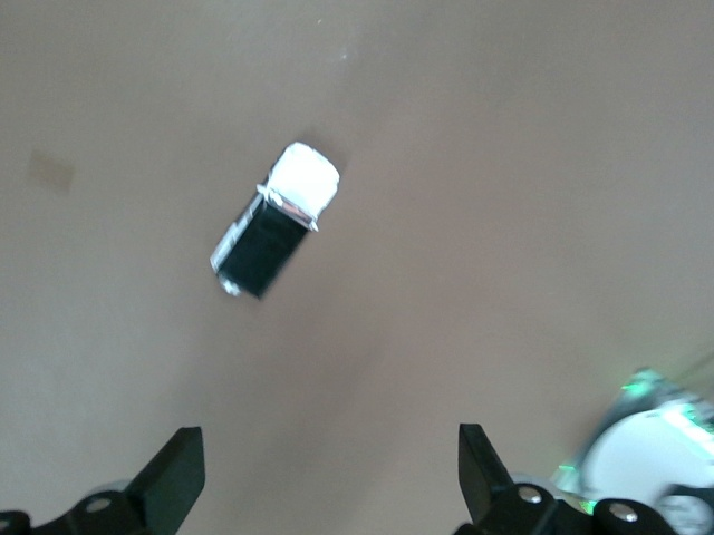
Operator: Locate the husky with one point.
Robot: no husky visible
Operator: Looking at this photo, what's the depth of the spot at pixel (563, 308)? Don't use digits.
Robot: four hundred seventy-one millimetres
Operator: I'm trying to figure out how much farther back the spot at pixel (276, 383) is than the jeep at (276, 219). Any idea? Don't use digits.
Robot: seventy-six millimetres
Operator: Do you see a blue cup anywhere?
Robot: no
